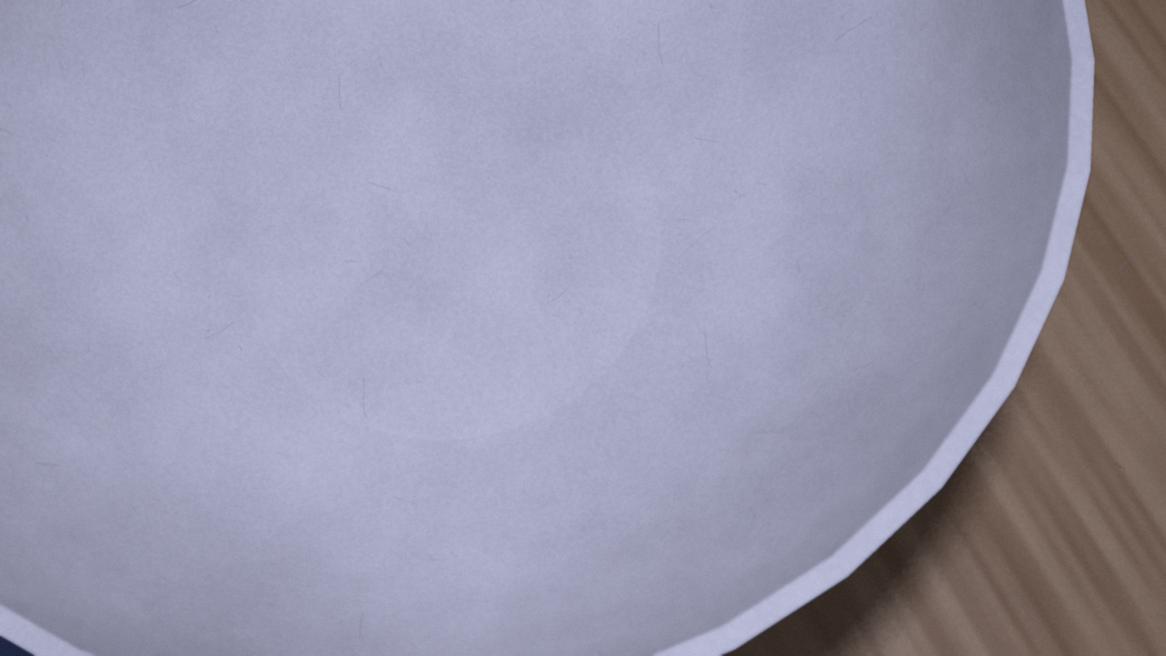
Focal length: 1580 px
Q1. Between pixel 1087,220 and pixel 964,21, which is nearer the lens? Return JSON.
A1. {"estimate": "pixel 964,21"}

Q2. How far away from the viewer does pixel 219,347 sit (m)? Return JSON.
A2. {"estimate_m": 0.276}

Q3. So how far away from us is pixel 659,110 in this picture (m)? Return JSON.
A3. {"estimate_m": 0.291}

Q4. For pixel 619,582 and pixel 177,71, which is farther from the camera? Return JSON.
A4. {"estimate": "pixel 177,71"}

